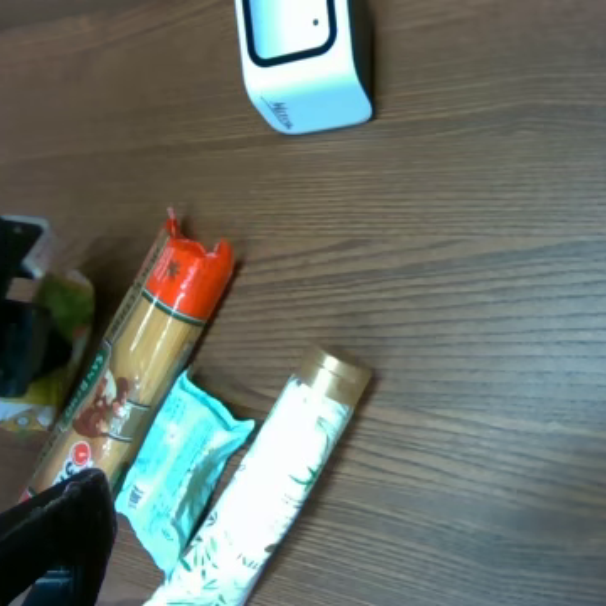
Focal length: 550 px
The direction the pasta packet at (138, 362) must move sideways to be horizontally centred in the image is right.
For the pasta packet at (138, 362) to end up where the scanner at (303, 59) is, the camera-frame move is 117mm right, 217mm up and 3mm forward.
